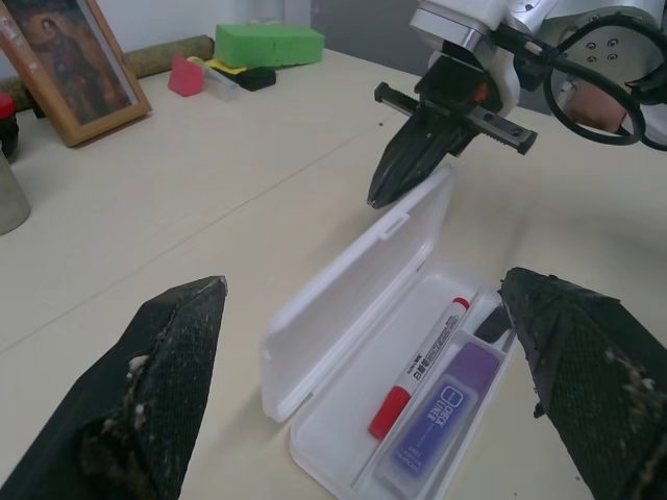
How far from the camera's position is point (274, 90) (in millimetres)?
638

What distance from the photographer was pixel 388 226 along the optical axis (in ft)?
0.831

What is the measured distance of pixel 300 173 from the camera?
46.0cm

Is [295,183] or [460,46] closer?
[460,46]

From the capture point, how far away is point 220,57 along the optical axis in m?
0.659

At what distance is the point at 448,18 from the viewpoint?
0.740ft

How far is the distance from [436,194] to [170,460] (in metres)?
0.259

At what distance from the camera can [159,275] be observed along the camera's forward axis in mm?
338

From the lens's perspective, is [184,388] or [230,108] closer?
[184,388]

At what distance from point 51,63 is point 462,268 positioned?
48.7cm

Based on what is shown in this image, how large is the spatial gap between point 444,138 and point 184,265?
0.753ft

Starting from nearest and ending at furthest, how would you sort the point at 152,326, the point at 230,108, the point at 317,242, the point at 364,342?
the point at 152,326 → the point at 364,342 → the point at 317,242 → the point at 230,108

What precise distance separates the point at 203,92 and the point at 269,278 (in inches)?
16.18

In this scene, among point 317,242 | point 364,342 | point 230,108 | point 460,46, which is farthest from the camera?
point 230,108

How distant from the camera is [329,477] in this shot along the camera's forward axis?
0.740 ft

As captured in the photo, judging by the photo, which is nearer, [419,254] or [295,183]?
[419,254]

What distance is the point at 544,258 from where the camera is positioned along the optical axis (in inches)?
14.38

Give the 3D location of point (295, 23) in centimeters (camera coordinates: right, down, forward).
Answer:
(-8.0, -47.9, 85.3)

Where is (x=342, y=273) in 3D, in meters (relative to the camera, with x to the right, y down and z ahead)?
(0.005, 0.012, 0.233)

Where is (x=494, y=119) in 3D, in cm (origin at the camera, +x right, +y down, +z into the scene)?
(9.9, -8.2, 25.1)

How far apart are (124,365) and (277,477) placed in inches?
7.69

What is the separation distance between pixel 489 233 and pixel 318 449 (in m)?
0.253

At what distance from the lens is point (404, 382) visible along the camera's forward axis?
0.266 metres
